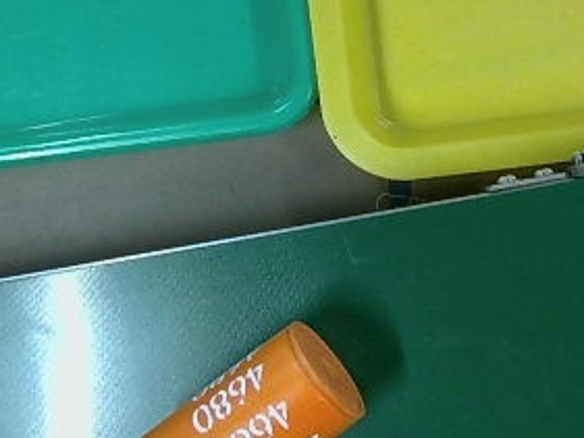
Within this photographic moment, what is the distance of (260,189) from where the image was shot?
468mm

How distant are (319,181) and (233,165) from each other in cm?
4.2

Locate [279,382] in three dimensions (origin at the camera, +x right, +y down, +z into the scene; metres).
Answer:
(-0.005, 0.062, 0.364)

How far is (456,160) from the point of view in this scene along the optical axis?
42.3 cm

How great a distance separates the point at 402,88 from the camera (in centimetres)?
45.4

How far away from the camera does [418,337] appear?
0.389 m

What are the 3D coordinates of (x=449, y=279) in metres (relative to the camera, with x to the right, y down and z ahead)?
(0.064, 0.024, 0.386)

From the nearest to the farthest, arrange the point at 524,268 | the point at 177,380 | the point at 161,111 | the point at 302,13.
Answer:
1. the point at 524,268
2. the point at 177,380
3. the point at 302,13
4. the point at 161,111

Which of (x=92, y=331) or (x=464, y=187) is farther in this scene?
(x=464, y=187)

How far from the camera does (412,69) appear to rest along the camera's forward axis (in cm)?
45.2

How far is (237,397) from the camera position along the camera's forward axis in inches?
14.66

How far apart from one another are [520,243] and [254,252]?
4.26 inches

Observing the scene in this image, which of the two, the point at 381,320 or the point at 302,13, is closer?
the point at 381,320

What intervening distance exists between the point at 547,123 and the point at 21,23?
256mm

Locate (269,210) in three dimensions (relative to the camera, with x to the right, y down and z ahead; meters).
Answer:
(-0.011, -0.004, 0.467)

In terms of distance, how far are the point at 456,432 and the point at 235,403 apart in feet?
0.298

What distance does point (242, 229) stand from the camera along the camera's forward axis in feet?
1.542

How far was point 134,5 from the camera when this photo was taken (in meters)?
0.472

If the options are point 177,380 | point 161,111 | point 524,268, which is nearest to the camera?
point 524,268

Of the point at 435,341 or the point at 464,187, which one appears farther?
the point at 464,187

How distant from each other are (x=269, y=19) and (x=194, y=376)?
17.1 cm

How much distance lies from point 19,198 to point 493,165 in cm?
23.2

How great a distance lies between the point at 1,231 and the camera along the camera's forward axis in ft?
1.606
